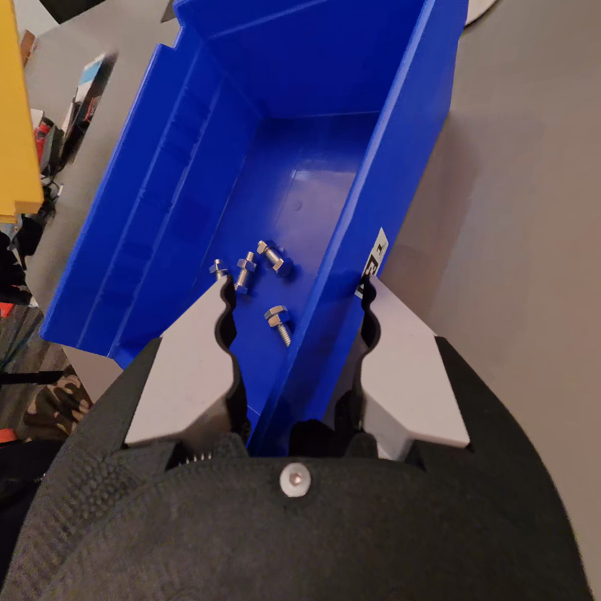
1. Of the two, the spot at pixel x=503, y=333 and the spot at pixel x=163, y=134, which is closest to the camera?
spot at pixel x=503, y=333
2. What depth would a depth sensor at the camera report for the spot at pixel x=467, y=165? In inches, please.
6.7
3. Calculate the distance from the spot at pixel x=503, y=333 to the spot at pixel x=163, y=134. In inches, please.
11.1
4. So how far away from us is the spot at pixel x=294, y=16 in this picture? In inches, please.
6.5
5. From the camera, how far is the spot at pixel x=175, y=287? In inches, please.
10.2
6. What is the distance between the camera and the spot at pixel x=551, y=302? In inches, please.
5.4
